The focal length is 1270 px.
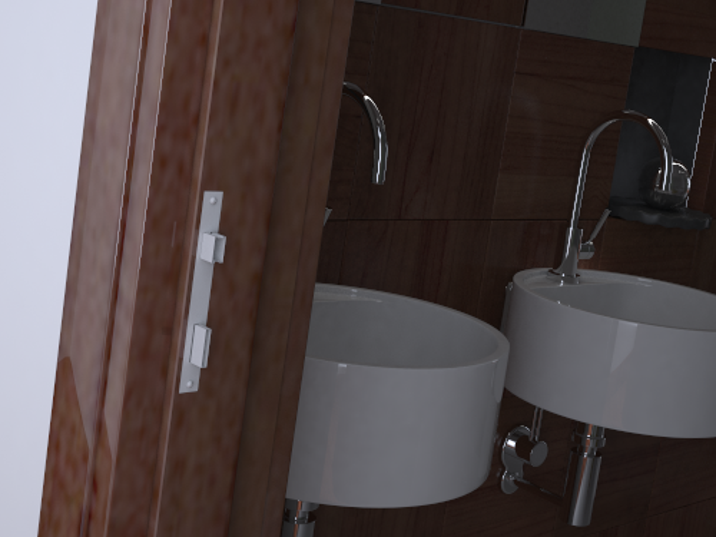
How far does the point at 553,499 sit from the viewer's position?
2197 millimetres

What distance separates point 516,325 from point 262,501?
1.09 m

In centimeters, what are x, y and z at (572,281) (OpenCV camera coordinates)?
(37, 2, 215)

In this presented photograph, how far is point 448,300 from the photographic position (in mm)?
2064

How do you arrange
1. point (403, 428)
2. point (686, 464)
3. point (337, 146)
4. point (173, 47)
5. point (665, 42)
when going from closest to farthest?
point (173, 47)
point (403, 428)
point (337, 146)
point (665, 42)
point (686, 464)

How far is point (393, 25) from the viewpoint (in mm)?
1841

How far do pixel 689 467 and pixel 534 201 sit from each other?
0.87 meters

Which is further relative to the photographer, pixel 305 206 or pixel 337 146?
pixel 337 146

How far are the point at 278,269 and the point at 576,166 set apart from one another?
1.29 metres

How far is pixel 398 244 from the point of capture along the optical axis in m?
1.96

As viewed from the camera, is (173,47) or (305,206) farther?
(305,206)

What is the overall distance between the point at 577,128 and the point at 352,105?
53 centimetres

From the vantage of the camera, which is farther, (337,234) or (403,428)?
(337,234)

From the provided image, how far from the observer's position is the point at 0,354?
3.51ft

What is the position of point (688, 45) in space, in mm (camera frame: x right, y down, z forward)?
(623, -422, 2345)

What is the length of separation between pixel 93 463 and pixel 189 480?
0.06 m

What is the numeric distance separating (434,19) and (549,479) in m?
0.93

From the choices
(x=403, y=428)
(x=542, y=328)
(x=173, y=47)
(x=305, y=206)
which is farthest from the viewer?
(x=542, y=328)

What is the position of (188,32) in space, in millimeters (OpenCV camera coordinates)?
(-107, -150, 808)

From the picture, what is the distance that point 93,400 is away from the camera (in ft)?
2.83

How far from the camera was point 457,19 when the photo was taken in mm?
1926

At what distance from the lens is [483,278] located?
2109 millimetres

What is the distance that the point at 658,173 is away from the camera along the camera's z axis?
2.33 meters
